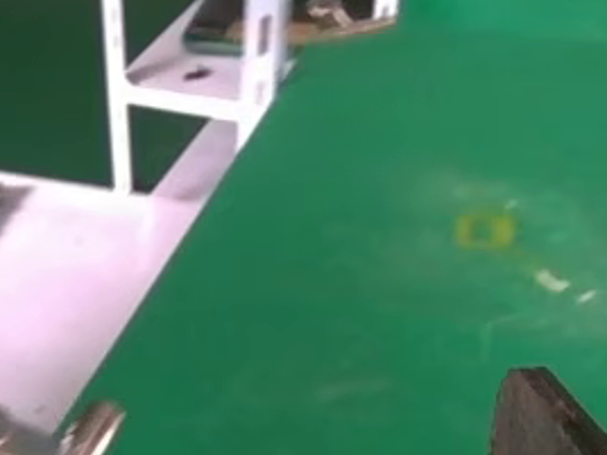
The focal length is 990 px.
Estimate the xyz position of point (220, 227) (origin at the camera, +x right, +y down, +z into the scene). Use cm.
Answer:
(-4.5, 0.0, 53.5)

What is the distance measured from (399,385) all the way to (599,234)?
6.40 inches

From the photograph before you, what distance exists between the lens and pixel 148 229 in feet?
2.393

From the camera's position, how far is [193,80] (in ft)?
5.149

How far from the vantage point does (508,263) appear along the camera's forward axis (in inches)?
20.40

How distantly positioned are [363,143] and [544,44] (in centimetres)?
18.7

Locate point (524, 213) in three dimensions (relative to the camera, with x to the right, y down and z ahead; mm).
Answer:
(113, -5, 557)

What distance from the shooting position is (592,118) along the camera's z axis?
64.8 cm

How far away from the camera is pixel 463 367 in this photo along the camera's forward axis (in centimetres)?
45.2

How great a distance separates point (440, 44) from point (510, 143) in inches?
5.47

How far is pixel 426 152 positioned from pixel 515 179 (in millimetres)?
53

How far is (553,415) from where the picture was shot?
0.143 meters

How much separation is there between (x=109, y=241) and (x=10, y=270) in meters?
0.078

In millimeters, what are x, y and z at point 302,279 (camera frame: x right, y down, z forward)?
(-2, 26, 500)

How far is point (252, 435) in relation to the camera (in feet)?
1.340

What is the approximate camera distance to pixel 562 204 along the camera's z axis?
567 millimetres

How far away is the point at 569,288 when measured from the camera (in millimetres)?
504
